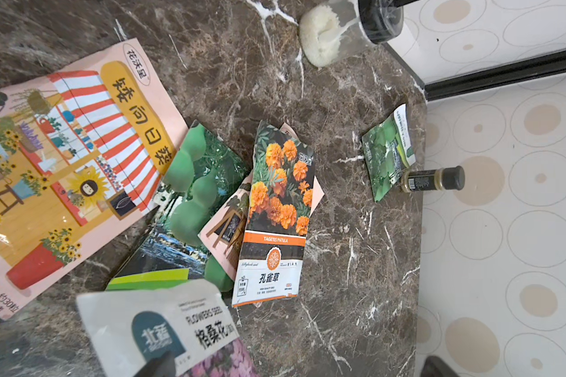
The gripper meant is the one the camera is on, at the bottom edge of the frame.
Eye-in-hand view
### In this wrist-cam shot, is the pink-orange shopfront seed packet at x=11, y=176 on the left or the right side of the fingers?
Left, judging by the image.

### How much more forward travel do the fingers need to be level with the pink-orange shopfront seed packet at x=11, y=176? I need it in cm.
About 10.9 centimeters.

